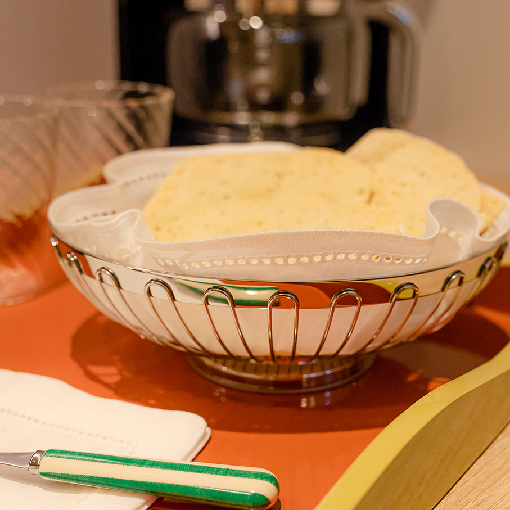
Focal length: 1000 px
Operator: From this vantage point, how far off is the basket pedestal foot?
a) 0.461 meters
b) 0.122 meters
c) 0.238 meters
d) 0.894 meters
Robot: a)
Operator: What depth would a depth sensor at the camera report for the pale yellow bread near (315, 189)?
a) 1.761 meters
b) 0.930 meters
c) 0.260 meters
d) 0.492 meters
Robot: d)
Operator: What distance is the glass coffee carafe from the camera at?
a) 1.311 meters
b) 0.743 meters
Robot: b)
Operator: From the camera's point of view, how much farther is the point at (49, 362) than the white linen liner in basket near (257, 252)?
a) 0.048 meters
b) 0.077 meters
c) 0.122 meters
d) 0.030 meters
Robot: b)
